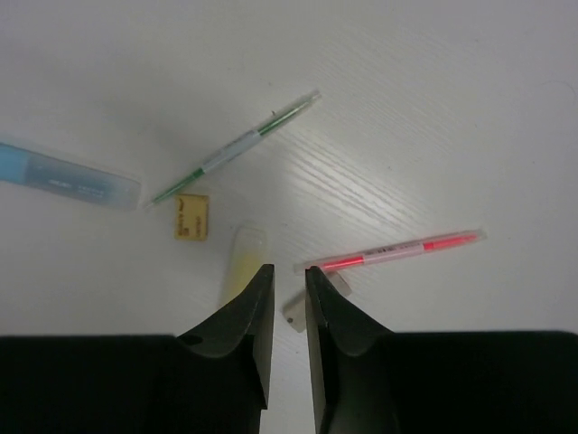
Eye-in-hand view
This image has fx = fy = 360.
**How much more must the gripper move forward for its fingers to be level with the blue marker at (68, 176)? In inches, please.**
4.2

**The small yellow block vs. the thin pink pen at (397, 250) — which is nearer the gripper?**
small yellow block

**Determine the left-right offset of the blue marker at (68, 176) from the fingertips. In inches, please. Use signs: + is right.**
-6.1

**Is the pointing axis of your fingers within 0.9 inches of the thin green pen at (239, 145)?**
no

**How far ahead along the tool axis is the small grey tag from the TCP? In inches, please.**
1.7

**The yellow marker at (242, 262): left or right of the hand?**
left

**What is the projected distance from the fingertips to the yellow marker at (242, 262) along the approach direction? In inches, please.**
2.9

